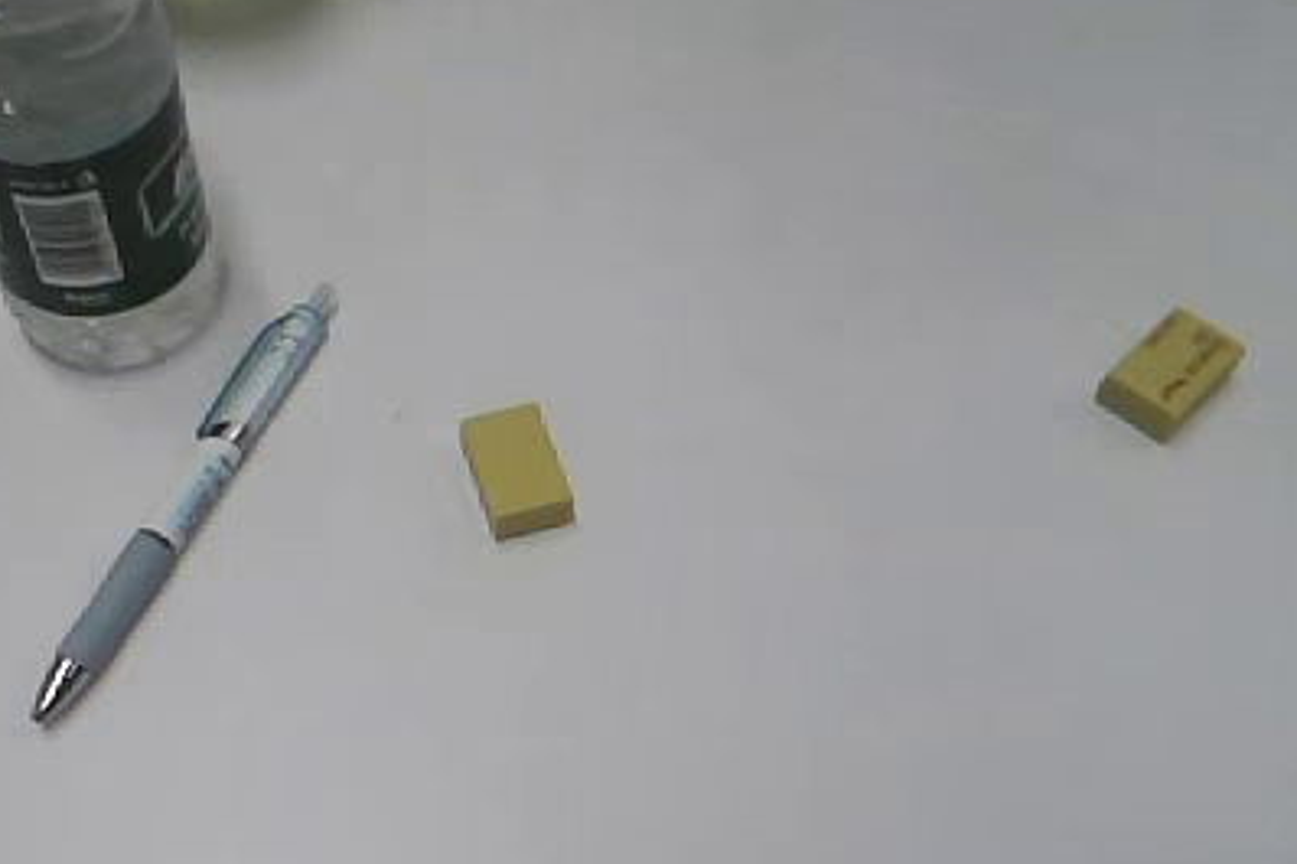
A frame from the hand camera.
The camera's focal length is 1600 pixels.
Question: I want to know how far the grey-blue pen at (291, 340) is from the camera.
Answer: Roughly 17.2 inches.

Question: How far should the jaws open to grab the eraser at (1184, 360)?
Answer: Roughly 0.8 inches.

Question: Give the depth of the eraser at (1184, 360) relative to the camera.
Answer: Roughly 16.2 inches.

